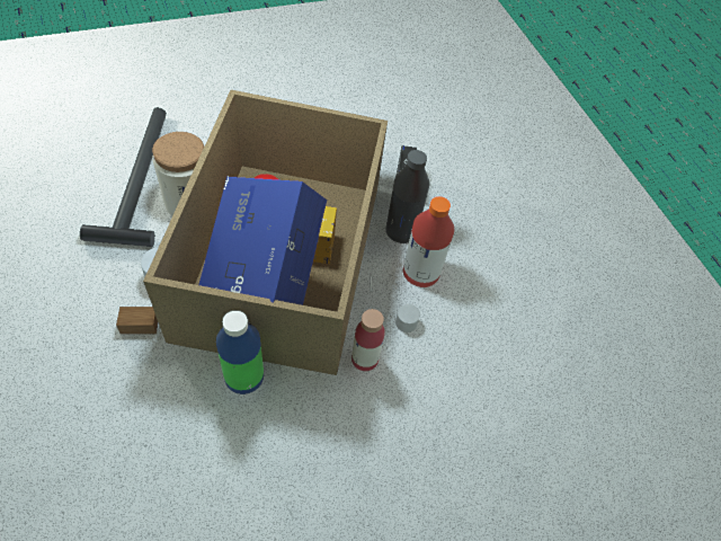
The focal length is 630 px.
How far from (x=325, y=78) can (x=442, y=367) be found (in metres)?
0.686

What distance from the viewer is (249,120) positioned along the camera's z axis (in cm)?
107.4

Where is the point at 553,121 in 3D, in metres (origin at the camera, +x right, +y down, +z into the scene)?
(0.408, -0.315, 1.319)

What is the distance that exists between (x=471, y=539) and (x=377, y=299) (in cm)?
38.8

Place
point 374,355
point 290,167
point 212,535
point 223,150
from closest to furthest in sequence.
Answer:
point 212,535 < point 374,355 < point 223,150 < point 290,167

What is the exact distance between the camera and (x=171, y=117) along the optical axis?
1.230m

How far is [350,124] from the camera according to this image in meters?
1.040

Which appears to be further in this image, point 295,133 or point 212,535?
point 295,133

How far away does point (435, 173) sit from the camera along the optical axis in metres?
1.207

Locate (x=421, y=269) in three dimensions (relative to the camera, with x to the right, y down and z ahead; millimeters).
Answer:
(99, -1, 1017)

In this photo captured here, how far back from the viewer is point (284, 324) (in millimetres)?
854

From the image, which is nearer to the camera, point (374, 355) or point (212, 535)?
point (212, 535)

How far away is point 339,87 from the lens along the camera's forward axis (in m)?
1.320

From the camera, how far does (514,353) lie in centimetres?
100.1

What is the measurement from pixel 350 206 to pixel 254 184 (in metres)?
0.287

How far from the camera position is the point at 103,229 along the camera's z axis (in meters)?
1.041

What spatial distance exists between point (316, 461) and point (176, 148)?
52.2 centimetres
